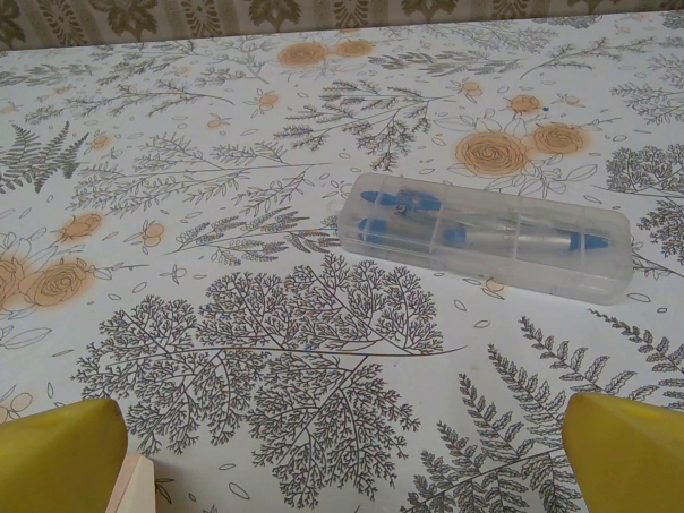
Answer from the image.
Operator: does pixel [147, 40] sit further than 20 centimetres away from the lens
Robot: Yes
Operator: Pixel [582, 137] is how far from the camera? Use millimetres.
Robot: 256 millimetres
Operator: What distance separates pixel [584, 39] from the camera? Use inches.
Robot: 12.9 inches
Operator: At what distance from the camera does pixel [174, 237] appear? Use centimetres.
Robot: 23.3 centimetres
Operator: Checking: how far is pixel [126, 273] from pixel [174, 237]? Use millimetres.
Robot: 30 millimetres
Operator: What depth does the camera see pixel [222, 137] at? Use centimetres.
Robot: 28.7 centimetres
